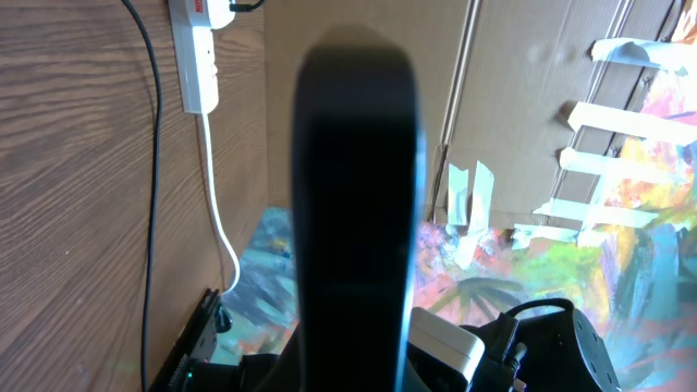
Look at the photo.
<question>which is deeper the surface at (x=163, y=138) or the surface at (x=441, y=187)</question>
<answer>The surface at (x=441, y=187)</answer>
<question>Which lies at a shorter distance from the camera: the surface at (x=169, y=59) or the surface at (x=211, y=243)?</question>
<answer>The surface at (x=169, y=59)</answer>
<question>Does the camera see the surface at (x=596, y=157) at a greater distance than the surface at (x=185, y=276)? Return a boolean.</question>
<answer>True</answer>
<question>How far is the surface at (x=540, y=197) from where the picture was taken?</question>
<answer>~93.4 centimeters</answer>
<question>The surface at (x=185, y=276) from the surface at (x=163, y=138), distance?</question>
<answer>~19.3 centimeters</answer>
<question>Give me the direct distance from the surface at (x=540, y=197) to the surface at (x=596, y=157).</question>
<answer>~16.0 centimeters</answer>
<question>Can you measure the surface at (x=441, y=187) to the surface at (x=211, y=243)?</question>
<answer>~59.8 centimeters</answer>
